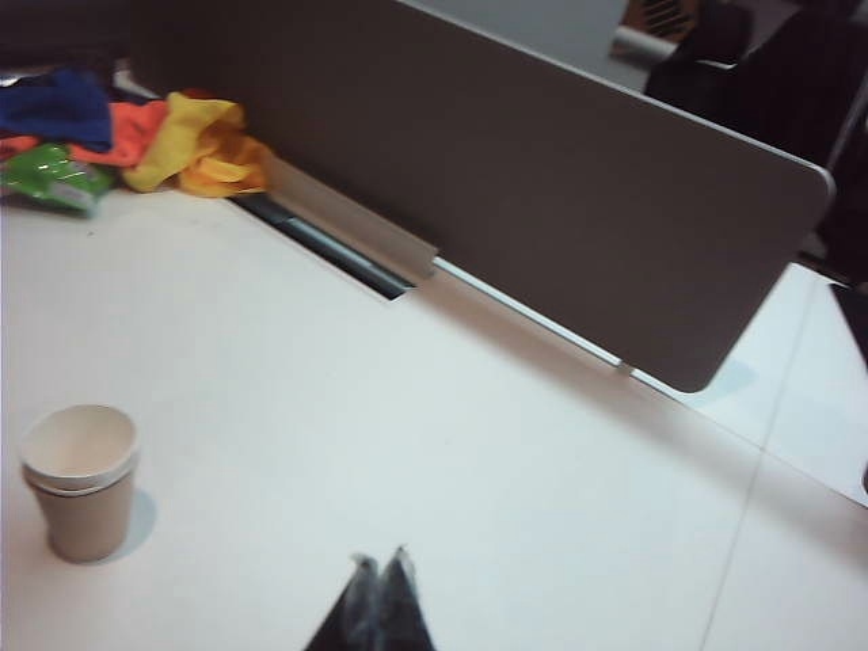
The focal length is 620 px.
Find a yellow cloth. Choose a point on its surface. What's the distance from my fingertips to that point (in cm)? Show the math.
Where the fingertips would meet: at (384, 563), depth ≈ 9.6 cm
Yellow cloth: at (200, 143), depth ≈ 98.8 cm
Ahead = object depth - fingertip depth = 98.8 - 9.6 = 89.2 cm
Right of the fingertips ≈ -37.7 cm
Down from the fingertips ≈ -32.5 cm
Total distance = √(ahead² + right² + down²) = √(89.2² + (-37.7)² + (-32.5)²) = 102.1 cm
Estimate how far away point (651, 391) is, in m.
0.85
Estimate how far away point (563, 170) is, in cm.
78.2
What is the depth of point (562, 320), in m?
0.88
